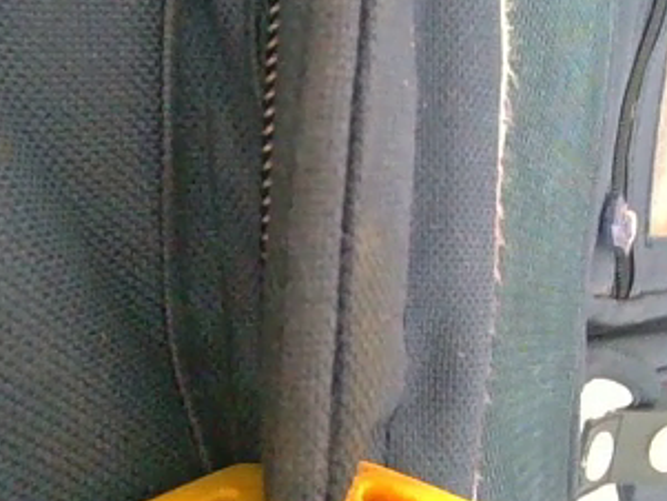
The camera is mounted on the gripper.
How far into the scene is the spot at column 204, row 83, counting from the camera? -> 4 inches
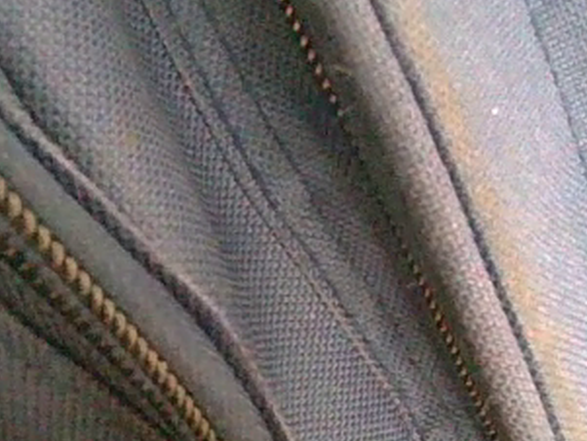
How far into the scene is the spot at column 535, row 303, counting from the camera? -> 4 inches
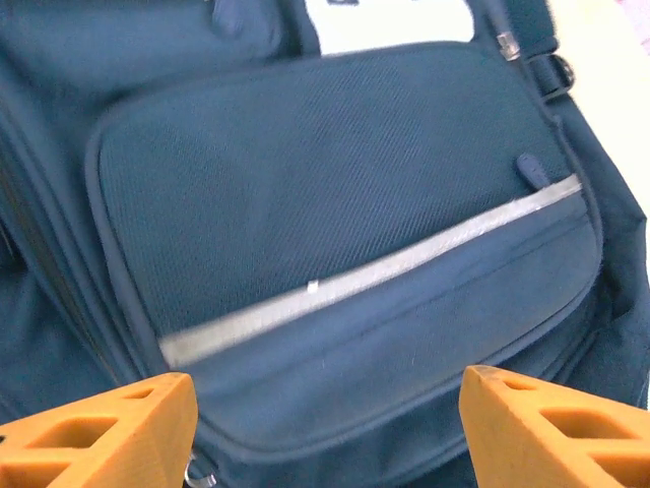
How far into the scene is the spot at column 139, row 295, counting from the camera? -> 5 inches
